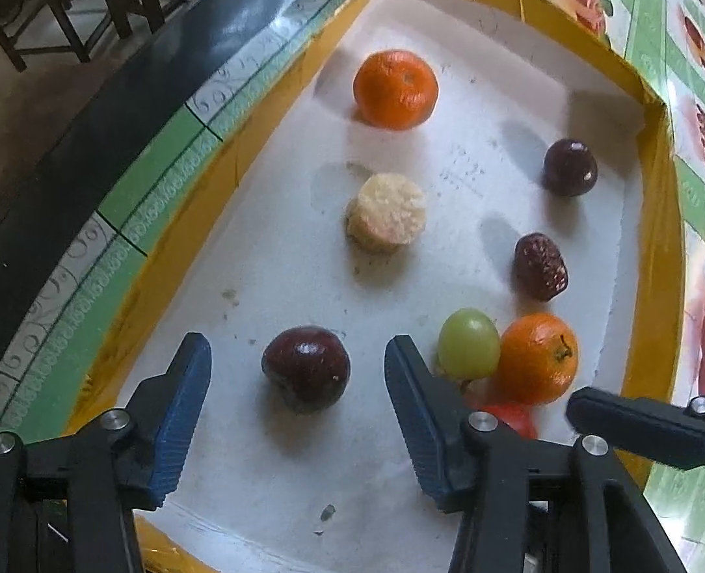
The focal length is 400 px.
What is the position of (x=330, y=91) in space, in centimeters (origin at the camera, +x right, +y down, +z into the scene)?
(-0.8, -9.0, 17.0)

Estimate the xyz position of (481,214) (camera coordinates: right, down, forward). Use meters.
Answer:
(0.059, -0.031, 0.174)

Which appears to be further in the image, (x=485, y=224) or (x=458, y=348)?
(x=485, y=224)

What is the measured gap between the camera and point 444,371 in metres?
0.15

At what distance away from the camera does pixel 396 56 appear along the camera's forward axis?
0.478 ft

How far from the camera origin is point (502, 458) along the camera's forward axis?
73mm

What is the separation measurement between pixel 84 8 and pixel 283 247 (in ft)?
5.67

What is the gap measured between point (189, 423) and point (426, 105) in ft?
0.48

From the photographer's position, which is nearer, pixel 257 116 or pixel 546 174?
pixel 257 116

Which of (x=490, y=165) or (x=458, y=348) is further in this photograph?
(x=490, y=165)

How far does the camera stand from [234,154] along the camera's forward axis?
0.12 m

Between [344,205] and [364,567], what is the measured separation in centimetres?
14.9

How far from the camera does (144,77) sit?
16.7 cm

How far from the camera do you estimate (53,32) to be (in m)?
0.95

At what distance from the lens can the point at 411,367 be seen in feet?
0.35

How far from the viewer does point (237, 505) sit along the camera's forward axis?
13.0 centimetres

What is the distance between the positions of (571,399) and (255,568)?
12.4 cm

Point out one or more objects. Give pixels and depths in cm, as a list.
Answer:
- dark plum (304, 367): 12.4 cm
- brown date (540, 265): 15.7 cm
- pale round slice (385, 213): 15.0 cm
- white foam tray (274, 506): 13.3 cm
- green grape (468, 343): 14.0 cm
- large orange (394, 89): 14.5 cm
